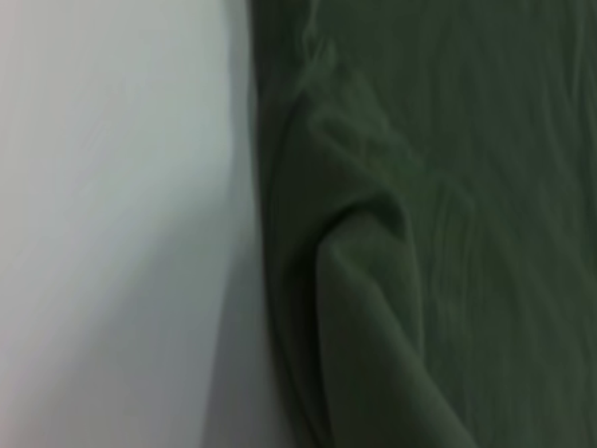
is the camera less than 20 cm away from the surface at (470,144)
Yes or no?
no
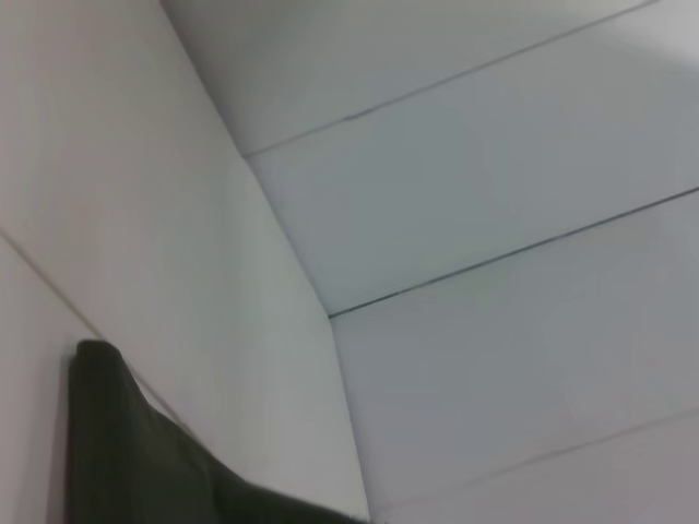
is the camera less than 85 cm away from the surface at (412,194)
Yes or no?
no
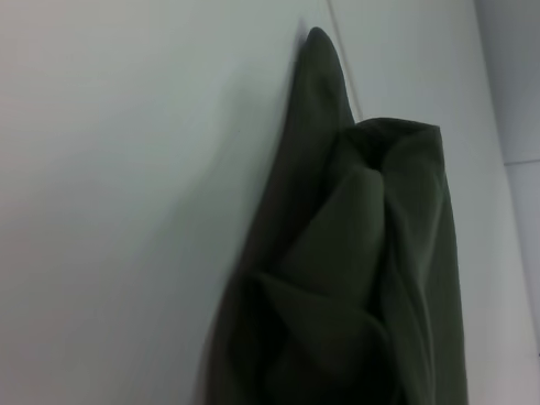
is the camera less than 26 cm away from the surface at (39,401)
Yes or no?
yes
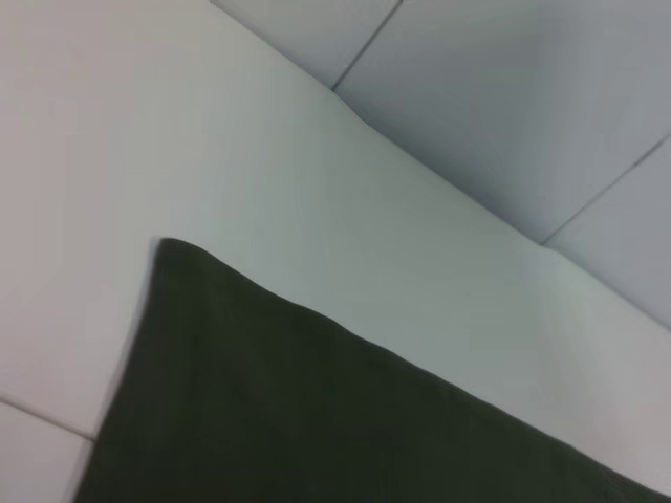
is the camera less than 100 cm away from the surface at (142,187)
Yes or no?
yes
